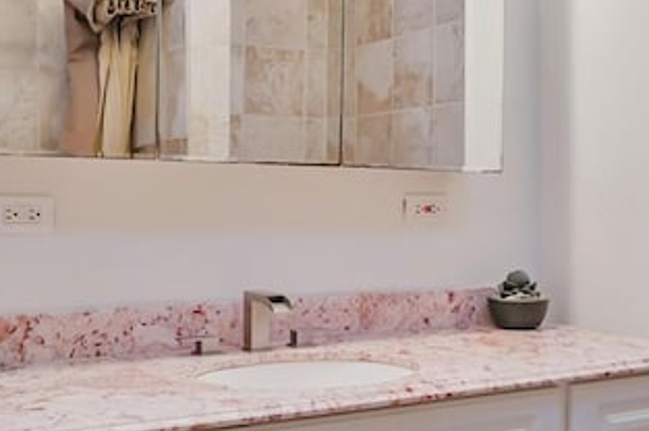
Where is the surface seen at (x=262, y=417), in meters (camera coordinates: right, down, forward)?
(-0.09, 0.29, 1.29)

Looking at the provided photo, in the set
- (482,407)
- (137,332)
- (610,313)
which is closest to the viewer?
(482,407)

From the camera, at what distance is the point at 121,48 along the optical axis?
5.61 ft

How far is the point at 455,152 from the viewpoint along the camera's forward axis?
2.09m

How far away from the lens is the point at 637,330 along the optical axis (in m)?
2.04

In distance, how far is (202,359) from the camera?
174cm

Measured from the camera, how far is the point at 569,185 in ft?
7.23

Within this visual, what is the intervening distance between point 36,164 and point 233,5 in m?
0.51

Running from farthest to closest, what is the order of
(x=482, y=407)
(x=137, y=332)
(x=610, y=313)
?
(x=610, y=313) → (x=137, y=332) → (x=482, y=407)

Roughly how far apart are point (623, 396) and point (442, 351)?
36 cm

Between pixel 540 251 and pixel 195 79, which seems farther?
pixel 540 251

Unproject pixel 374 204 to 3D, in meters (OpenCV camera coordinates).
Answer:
(0.11, -0.03, 2.06)

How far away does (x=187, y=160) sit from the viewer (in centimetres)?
176

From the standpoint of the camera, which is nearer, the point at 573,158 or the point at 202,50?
the point at 202,50

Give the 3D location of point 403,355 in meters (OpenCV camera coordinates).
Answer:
(0.16, 0.28, 1.80)

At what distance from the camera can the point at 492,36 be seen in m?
2.14

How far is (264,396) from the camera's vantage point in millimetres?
1383

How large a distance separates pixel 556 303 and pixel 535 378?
735 mm

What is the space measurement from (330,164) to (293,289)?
11.3 inches

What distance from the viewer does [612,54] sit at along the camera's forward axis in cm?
208

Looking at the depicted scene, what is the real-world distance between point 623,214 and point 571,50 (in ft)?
1.41

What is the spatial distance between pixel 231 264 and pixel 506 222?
755 millimetres

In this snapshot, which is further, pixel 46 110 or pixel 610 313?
pixel 610 313
